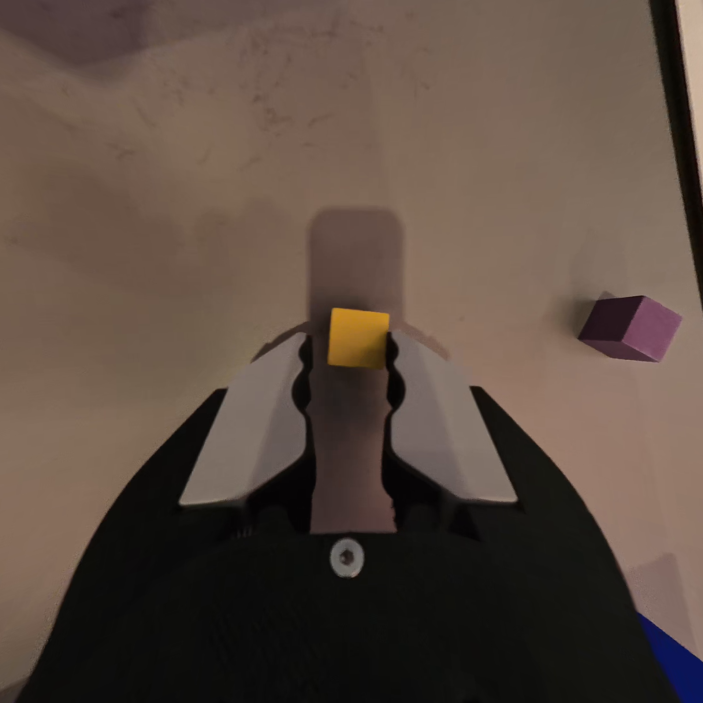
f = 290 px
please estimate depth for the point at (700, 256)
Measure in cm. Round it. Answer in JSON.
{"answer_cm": 17}
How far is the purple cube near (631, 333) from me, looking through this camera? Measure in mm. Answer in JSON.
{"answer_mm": 141}
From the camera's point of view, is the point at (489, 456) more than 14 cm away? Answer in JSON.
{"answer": false}
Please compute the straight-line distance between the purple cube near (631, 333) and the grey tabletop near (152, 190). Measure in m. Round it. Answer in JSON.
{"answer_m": 0.24}
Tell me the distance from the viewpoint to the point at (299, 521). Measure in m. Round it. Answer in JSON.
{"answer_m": 0.16}
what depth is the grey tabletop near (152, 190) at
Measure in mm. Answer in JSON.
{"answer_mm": 139}
